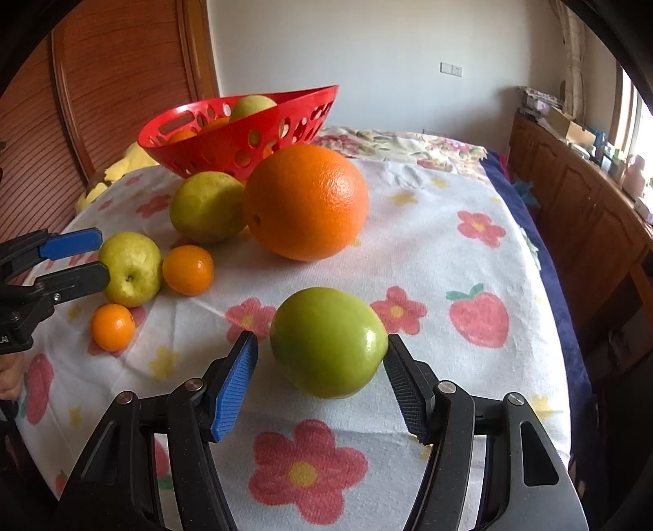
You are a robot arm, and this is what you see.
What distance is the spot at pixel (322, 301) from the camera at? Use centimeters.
approximately 10.2 centimeters
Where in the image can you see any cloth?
(449, 204)
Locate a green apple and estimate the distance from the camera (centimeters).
(327, 339), 9.1 centimeters
